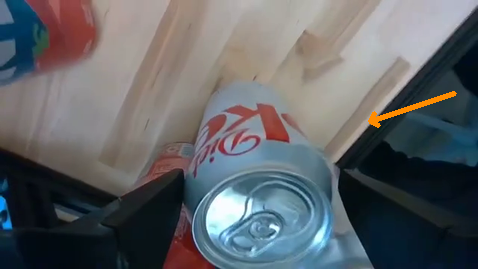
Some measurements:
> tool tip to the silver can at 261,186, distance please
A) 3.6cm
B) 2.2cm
B
